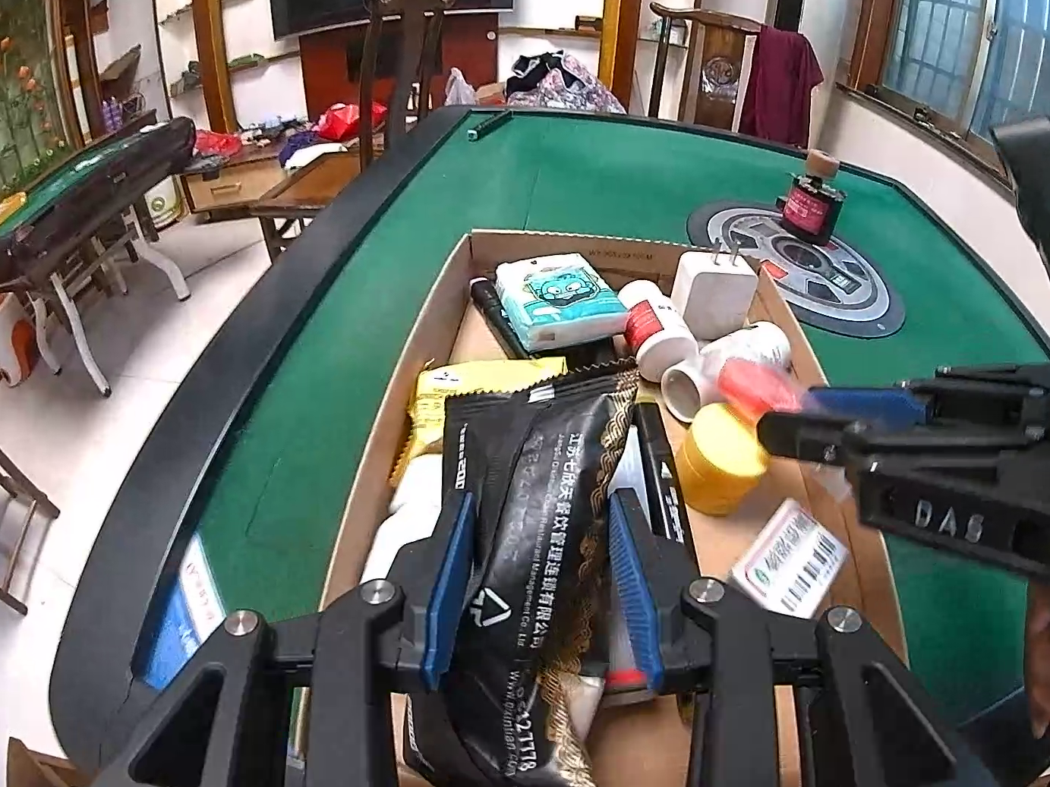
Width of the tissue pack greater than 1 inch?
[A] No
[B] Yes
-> [B] Yes
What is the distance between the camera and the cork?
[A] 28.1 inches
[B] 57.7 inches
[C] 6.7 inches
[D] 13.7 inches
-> [D] 13.7 inches
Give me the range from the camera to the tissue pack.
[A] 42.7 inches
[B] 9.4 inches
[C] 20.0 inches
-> [B] 9.4 inches
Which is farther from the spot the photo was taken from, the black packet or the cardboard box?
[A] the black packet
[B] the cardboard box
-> [B] the cardboard box
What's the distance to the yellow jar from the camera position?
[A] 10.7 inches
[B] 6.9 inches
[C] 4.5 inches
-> [B] 6.9 inches
